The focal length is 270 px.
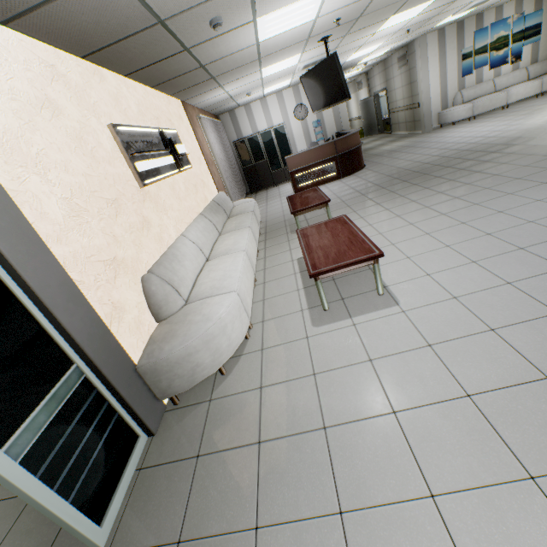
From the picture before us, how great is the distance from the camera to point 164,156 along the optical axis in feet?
14.4

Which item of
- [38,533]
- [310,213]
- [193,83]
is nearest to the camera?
[38,533]

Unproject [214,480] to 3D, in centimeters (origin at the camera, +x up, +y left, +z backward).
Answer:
(-144, 41, -191)

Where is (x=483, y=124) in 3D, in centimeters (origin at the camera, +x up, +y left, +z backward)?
(505, -711, -927)

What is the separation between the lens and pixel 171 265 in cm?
320

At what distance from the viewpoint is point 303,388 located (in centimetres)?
233

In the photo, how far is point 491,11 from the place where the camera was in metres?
9.76

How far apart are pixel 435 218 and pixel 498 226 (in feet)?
2.92

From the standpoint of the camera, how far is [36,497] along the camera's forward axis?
149cm

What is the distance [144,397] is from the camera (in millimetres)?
2396

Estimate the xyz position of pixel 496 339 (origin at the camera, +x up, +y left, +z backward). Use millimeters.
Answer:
(-520, -1747, -2146)

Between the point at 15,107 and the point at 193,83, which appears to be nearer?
the point at 15,107

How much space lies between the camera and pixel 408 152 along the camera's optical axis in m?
9.18

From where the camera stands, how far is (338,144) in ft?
27.9

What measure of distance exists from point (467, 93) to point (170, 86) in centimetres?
1156

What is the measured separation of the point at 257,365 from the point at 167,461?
106 centimetres

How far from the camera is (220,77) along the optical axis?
570 cm

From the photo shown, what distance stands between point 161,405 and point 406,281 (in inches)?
114

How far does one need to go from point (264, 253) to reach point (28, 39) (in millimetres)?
3939

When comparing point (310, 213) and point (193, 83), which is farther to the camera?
point (310, 213)

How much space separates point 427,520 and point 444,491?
0.58 feet

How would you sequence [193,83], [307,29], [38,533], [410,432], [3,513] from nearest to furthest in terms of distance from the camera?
[410,432]
[38,533]
[3,513]
[307,29]
[193,83]

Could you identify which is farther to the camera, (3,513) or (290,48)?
(290,48)
